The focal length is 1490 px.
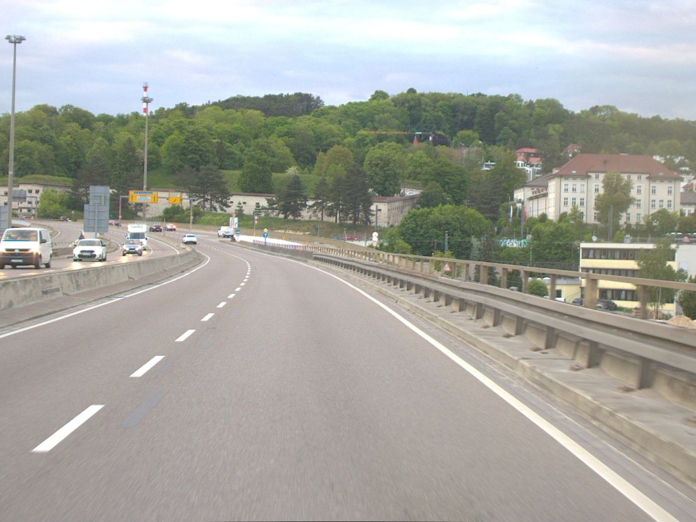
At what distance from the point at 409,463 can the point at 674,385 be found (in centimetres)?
351

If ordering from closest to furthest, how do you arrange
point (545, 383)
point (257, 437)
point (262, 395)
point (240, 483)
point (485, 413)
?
point (240, 483), point (257, 437), point (485, 413), point (262, 395), point (545, 383)

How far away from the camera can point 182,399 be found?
13.9 meters

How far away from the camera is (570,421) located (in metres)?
12.6

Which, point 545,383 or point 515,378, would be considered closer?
point 545,383

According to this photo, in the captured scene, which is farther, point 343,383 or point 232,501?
point 343,383

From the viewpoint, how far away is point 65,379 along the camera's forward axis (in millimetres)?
15927

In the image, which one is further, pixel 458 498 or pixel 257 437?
pixel 257 437

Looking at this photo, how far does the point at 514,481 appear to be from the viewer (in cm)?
941

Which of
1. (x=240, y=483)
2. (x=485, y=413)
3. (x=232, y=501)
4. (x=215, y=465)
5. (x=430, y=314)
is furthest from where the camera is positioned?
(x=430, y=314)

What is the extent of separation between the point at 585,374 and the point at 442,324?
11474 mm

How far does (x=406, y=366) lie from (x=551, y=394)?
11.0ft

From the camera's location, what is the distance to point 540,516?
27.1 ft

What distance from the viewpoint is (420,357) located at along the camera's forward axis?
63.1ft

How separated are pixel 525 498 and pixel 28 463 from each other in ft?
11.1

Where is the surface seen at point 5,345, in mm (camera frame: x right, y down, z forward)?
(-4772, 1165, 20706)

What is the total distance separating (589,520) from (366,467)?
2057mm

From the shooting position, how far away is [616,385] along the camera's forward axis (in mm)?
13889

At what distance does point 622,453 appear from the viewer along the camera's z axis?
10722 millimetres

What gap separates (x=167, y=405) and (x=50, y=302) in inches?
746

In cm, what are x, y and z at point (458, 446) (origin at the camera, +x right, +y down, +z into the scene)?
(82, 136, 1103)

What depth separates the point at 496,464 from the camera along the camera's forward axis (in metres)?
10.2

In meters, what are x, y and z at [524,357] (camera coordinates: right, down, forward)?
(2.04, 1.12, 17.31)
